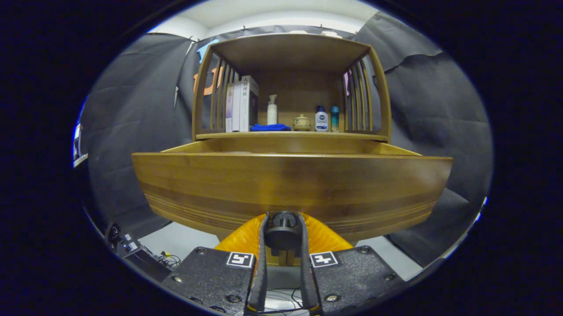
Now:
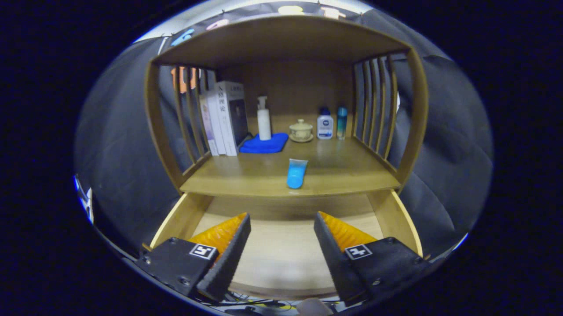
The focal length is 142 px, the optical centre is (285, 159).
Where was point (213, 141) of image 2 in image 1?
[230, 119]
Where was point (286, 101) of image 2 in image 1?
[291, 101]
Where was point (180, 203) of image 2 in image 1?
[191, 144]
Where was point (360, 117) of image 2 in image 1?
[348, 112]
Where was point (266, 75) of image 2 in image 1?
[277, 81]
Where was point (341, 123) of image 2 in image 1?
[334, 119]
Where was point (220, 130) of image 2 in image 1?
[238, 109]
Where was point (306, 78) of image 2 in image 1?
[307, 85]
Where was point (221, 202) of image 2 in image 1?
hidden
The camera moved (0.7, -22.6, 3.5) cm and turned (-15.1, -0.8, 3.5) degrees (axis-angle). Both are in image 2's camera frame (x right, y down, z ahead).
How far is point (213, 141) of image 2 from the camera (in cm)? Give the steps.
Same point in image 1: (230, 119)
Lens distortion: too large to triangulate
Depth ≈ 40.7 cm
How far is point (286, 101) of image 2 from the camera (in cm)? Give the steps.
Same point in image 1: (291, 101)
Lens distortion: too large to triangulate
Depth ≈ 48.3 cm
